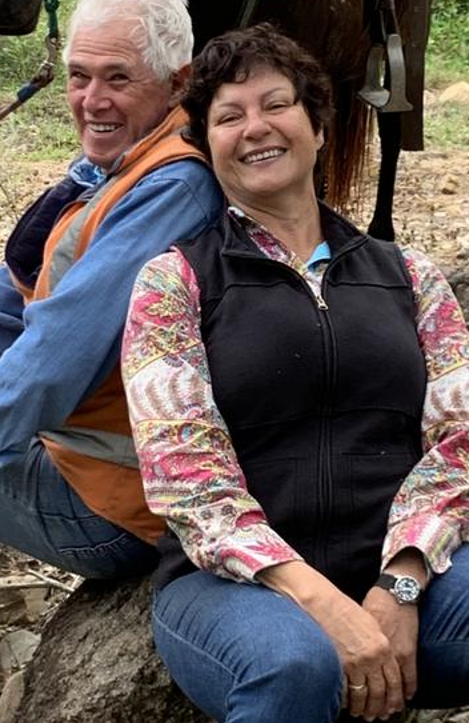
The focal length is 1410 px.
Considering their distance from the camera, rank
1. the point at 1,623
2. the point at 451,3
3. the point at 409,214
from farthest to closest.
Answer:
1. the point at 451,3
2. the point at 409,214
3. the point at 1,623

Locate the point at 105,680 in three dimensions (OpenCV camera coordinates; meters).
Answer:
(-0.21, 0.52, 2.35)

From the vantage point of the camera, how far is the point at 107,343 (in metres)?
2.28

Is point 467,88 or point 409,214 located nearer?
point 409,214

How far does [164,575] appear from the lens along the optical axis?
2.22m

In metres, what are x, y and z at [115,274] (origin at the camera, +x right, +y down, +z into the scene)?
(-0.19, -0.14, 2.28)

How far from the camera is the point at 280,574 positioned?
2058 millimetres

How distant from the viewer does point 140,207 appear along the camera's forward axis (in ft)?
7.68

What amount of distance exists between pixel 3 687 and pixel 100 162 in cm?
116

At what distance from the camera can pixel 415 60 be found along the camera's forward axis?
16.5 ft

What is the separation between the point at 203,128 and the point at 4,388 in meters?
0.58

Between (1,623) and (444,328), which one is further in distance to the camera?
(1,623)

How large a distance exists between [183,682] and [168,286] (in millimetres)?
595

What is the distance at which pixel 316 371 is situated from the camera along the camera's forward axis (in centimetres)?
214

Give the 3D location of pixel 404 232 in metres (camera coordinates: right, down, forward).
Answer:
(0.72, -0.55, 6.06)

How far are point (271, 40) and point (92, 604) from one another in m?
1.05

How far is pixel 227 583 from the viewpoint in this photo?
6.92ft

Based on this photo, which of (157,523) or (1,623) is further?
(1,623)

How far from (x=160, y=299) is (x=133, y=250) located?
159mm

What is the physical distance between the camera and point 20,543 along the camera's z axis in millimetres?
2532

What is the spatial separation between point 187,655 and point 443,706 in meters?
0.42

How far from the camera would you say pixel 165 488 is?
2.11 meters

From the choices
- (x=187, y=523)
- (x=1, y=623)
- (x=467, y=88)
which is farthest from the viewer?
(x=467, y=88)
